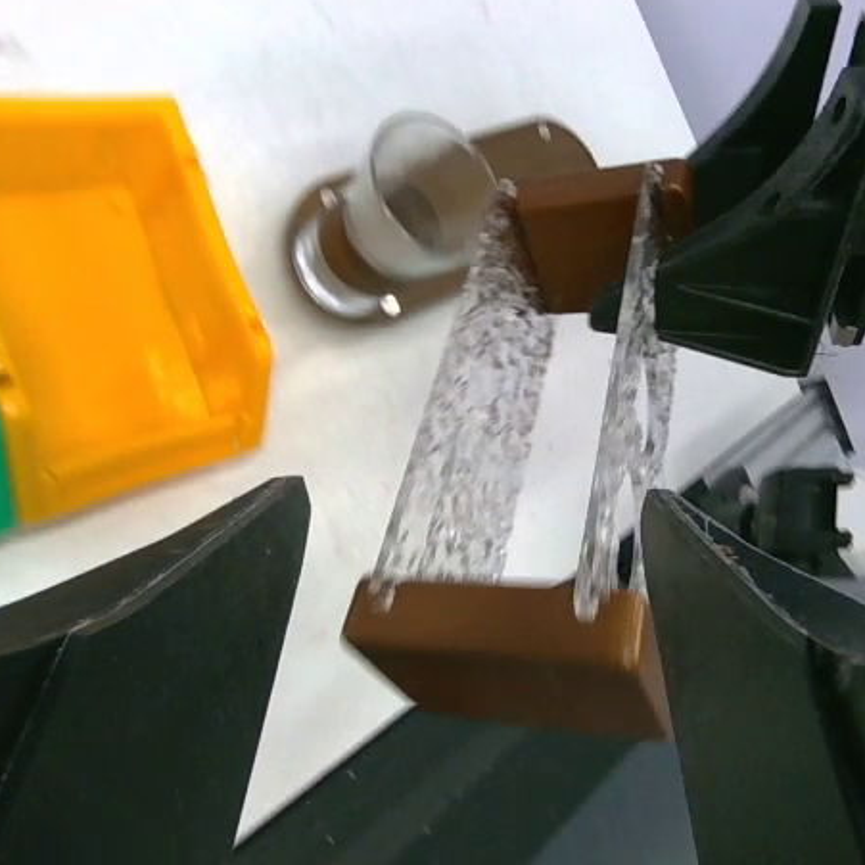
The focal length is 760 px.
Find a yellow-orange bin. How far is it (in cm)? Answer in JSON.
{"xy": [79, 290], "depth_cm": 39.5}
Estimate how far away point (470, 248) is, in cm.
40.5
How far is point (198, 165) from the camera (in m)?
0.372
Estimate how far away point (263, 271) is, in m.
0.467
